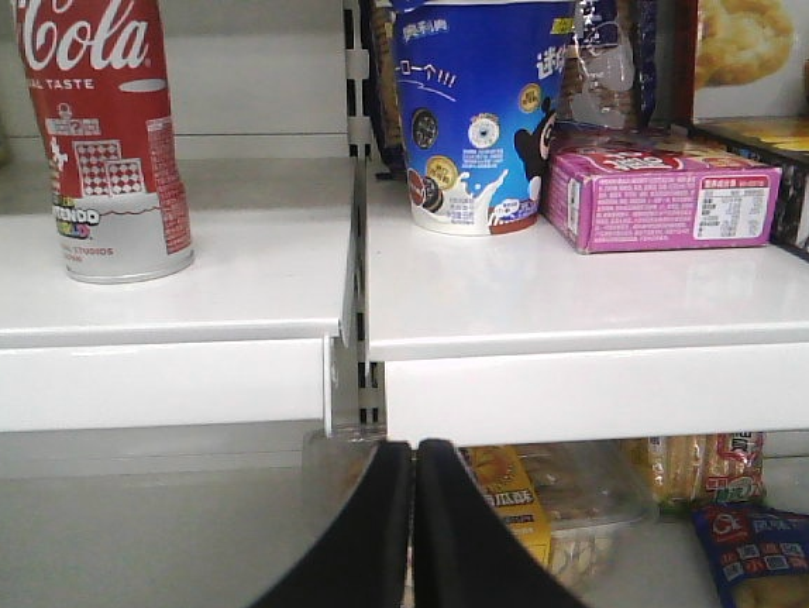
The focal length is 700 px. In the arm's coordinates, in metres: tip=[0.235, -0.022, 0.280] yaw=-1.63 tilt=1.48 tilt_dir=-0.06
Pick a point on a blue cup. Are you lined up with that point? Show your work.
Blue cup: pixel (479, 112)
Going straight down, the gripper lands: below the picture
Gap right in the picture ≈ 0.030 m
Gap up in the picture ≈ 0.230 m
Picture right, in the arm's axes = (cos(yaw), sin(yaw)) = (cos(-1.63), sin(-1.63)) = (-0.059, -0.998)
Picture up, in the arm's axes = (-sin(yaw), cos(yaw)) = (0.998, -0.059)
Move = gap right × picture right + gap up × picture up = 0.030 × (-0.059, -0.998) + 0.230 × (0.998, -0.059) = (0.228, -0.044) m
Goal = tip + move = (0.235, -0.022) + (0.228, -0.044) = (0.463, -0.066) m
Distance to move = √(0.228² + (-0.044)²) = 0.232 m
Lined up (within 0.02 m)? 0.232 ≥ 0.02, so no
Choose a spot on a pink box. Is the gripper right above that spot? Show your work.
Pink box: pixel (664, 191)
Going straight down, the gripper lands: below the picture
Gap right in the picture ≈ 0.108 m
Gap up in the picture ≈ 0.197 m
Picture right, in the arm's axes = (cos(yaw), sin(yaw)) = (cos(-1.63), sin(-1.63)) = (-0.059, -0.998)
Picture up, in the arm's axes = (-sin(yaw), cos(yaw)) = (0.998, -0.059)
Move = gap right × picture right + gap up × picture up = 0.108 × (-0.059, -0.998) + 0.197 × (0.998, -0.059) = (0.190, -0.119) m
Goal = tip + move = (0.235, -0.022) + (0.190, -0.119) = (0.425, -0.141) m
Distance to move = √(0.190² + (-0.119)²) = 0.224 m
Lined up (within 0.02 m)? 0.224 ≥ 0.02, so no
